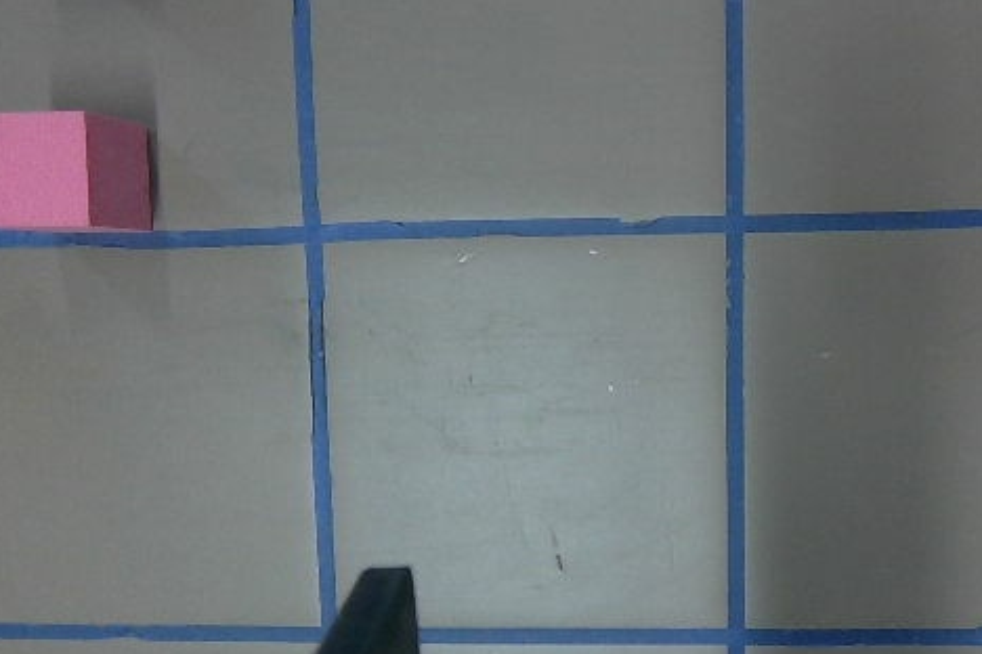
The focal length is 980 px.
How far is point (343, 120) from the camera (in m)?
0.553
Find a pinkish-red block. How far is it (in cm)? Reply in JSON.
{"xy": [57, 168], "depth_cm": 50.5}
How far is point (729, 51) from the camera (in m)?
0.538
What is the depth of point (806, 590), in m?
0.564
